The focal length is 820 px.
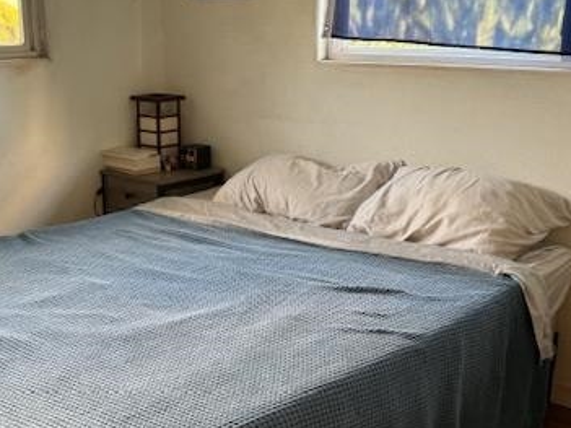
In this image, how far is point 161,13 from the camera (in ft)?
12.4

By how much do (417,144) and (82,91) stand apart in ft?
4.81

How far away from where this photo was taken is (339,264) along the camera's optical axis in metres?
2.56

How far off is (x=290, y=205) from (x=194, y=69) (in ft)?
3.25

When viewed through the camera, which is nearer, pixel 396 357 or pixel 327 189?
pixel 396 357

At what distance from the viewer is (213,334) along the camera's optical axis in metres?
2.02

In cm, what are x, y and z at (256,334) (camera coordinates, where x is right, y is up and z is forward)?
(-7, -30, 202)

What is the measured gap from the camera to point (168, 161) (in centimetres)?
363

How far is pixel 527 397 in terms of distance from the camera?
249 cm

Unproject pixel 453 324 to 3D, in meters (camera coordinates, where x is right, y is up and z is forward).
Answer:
(0.42, -0.28, 2.13)

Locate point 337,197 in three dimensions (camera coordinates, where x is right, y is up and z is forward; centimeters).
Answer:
(19, 6, 300)

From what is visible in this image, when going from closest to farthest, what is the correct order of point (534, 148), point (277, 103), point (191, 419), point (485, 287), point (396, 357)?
point (191, 419), point (396, 357), point (485, 287), point (534, 148), point (277, 103)

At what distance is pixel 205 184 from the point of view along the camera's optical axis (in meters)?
3.60

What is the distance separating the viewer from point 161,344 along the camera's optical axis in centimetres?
195

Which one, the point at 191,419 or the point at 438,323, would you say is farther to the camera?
the point at 438,323

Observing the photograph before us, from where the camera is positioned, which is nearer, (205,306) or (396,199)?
(205,306)

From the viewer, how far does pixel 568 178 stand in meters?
2.76

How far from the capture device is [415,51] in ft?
10.1

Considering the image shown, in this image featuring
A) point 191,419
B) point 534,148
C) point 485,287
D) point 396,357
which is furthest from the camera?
point 534,148

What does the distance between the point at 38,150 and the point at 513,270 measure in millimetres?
2007

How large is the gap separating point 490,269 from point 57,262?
1327 mm

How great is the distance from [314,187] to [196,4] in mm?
1127

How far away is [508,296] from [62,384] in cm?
126
